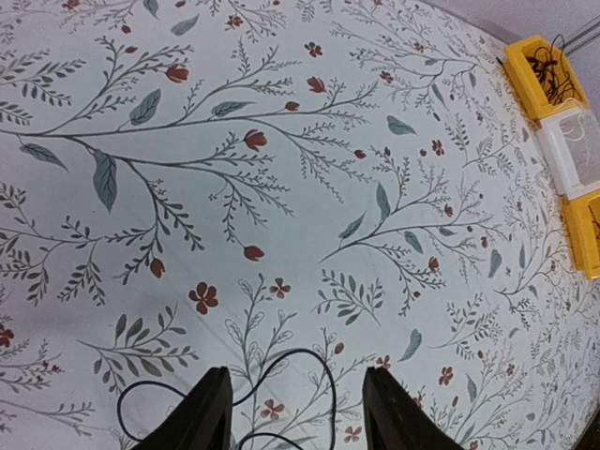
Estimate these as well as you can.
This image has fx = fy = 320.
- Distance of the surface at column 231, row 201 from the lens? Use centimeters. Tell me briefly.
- The camera is 19.0 centimetres from the surface at column 231, row 201.
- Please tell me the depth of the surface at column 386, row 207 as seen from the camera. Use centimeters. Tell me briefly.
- The camera is 23.1 centimetres from the surface at column 386, row 207.
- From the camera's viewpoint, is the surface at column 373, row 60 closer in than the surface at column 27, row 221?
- no
